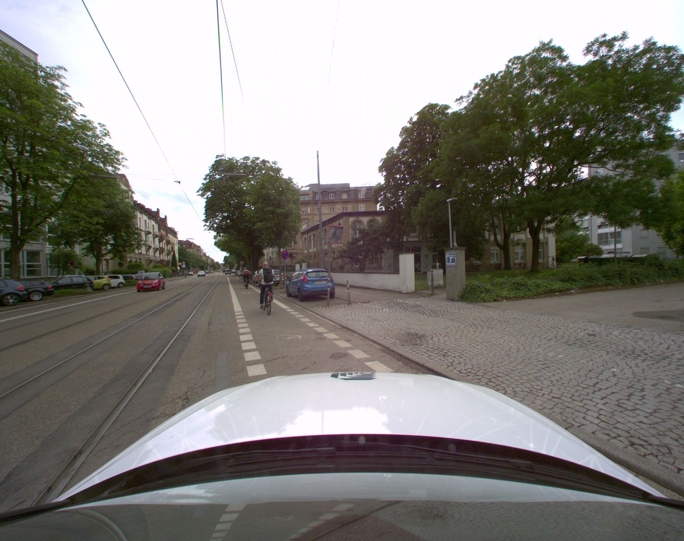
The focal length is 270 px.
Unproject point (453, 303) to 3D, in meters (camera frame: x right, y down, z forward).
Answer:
(3.84, 1.12, 9.20)

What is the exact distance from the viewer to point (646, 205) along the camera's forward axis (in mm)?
13664

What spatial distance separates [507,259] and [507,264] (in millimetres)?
494

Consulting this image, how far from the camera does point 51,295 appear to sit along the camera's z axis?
18.4 metres

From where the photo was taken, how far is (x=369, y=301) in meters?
11.0

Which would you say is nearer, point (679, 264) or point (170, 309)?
point (170, 309)

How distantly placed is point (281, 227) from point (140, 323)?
13.7m

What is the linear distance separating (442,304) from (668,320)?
505 cm

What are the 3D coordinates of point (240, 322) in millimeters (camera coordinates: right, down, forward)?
(-2807, 1432, 7634)

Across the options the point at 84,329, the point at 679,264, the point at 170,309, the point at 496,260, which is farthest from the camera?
the point at 496,260

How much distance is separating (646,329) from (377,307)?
6381mm

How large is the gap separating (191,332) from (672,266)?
23.4 metres

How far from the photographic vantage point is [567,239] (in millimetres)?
42914

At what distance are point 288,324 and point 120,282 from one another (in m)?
31.7

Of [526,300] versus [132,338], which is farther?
[526,300]

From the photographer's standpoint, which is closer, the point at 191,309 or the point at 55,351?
the point at 55,351

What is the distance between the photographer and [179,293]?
62.7 feet

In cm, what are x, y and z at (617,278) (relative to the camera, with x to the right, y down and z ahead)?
(1296, 38, 1245)

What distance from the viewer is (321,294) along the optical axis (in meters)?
13.2

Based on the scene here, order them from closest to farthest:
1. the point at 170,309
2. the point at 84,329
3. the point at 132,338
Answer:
the point at 132,338 < the point at 84,329 < the point at 170,309

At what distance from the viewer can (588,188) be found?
44.4 feet

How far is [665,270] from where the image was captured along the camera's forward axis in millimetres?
14287

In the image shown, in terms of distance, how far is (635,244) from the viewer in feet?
146
